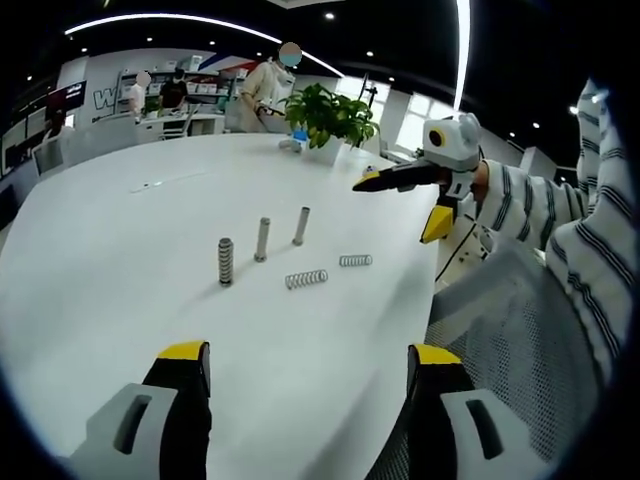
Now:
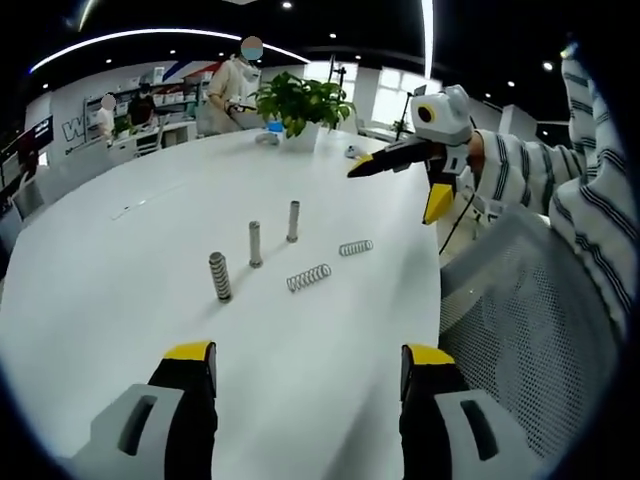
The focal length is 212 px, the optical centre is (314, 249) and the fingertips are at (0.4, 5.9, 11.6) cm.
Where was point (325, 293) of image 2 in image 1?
[320, 296]
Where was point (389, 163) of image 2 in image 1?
[395, 182]
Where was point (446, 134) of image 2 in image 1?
[454, 160]
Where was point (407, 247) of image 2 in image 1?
[405, 268]
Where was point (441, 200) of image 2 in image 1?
[441, 222]
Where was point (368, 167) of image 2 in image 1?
[373, 183]
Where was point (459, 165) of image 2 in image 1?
[462, 191]
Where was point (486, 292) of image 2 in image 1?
[473, 323]
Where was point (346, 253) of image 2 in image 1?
[345, 264]
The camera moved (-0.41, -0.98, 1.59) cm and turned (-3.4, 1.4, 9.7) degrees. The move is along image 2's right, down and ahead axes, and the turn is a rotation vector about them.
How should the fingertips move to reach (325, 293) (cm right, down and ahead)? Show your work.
Match in image 1: (320, 296)
Lens distortion: small
Corrected for the turn = (320, 296) rotated by (3.4, -1.4, -9.7) degrees = (321, 282)
Disparity in y = 282 - 293 = -11 px
Pixels from centre = 282 - 249 = 33 px
Depth = (focal length · move down - pixels from centre · move ahead) / disparity = (212 · (-0.98) - 33 · 1.59) / (-11) = (-207.76 - 52.47) / (-11) = -260.23 / (-11) = 23.7 cm
Right of the camera = (x - centre x) · depth / focal length = (325 - 314) · 23.7 / 212 = 1.2 cm
Down from the camera = (y - centre y) · depth / focal length = (293 - 249) · 23.7 / 212 = 4.9 cm
From the fingertips = (right, down, depth) - fingertips = (1.2, 4.9, 23.7) - (0.4, 5.9, 11.6) = (0.8, -1.0, 12.1) cm
Between the fingers? no
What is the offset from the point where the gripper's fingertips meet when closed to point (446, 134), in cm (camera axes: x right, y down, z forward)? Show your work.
Match in image 1: (454, 160)
Lens distortion: too large to triangulate
Depth by eye ≈ 19.4 cm
Right of the camera ≈ 16.2 cm
Down from the camera ≈ -14.2 cm
From the fingertips = (right, down, depth) - fingertips = (16.2, -14.2, 19.4) - (0.4, 5.9, 11.6) = (15.8, -20.1, 7.8) cm
Between the fingers? no
